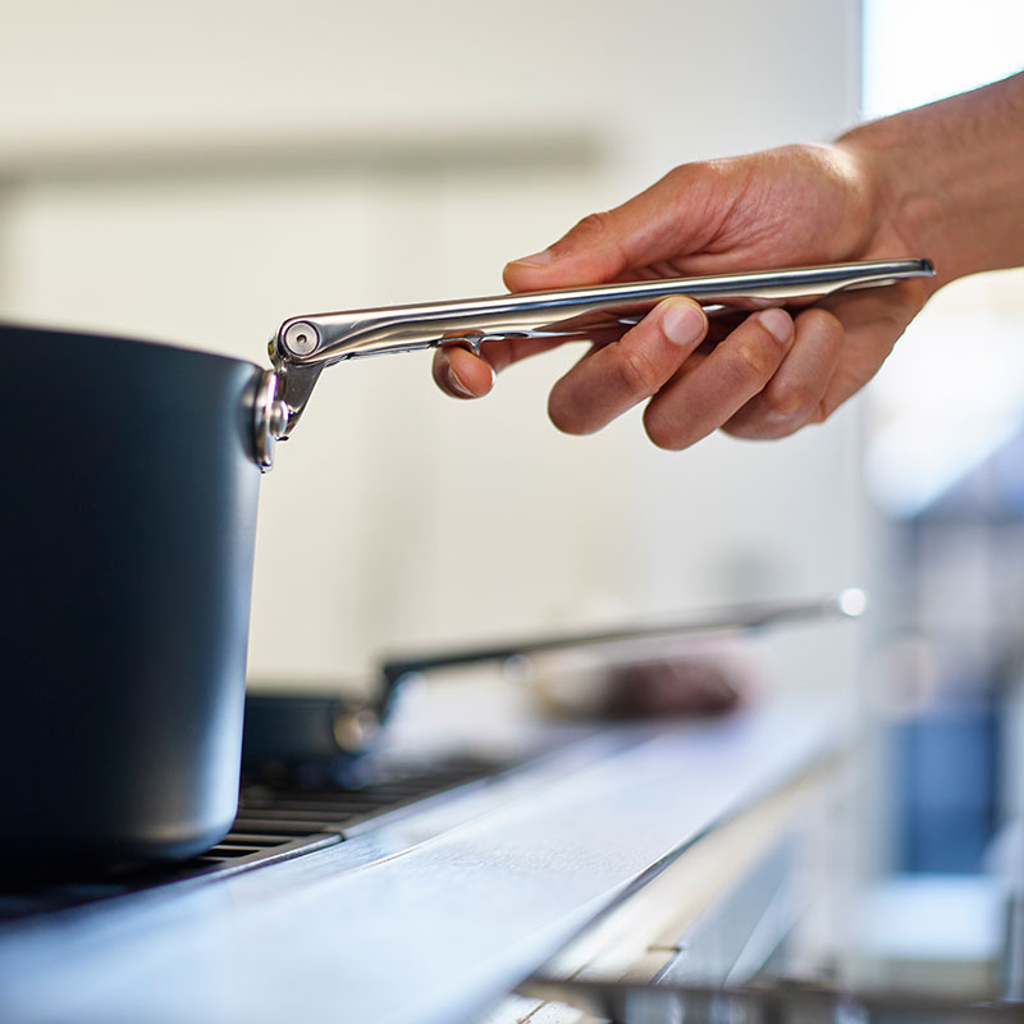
the stainless steel handle seen at (542, 316) depth - 56.1 centimeters.
estimated 3D distance, the stainless steel handle seen at (542, 316) to the spot at pixel (18, 389) - 16.7 centimeters.
the spot at pixel (131, 536) depth value - 46.2 centimeters.
estimated depth of the spot at pixel (241, 513) - 49.1 centimeters.
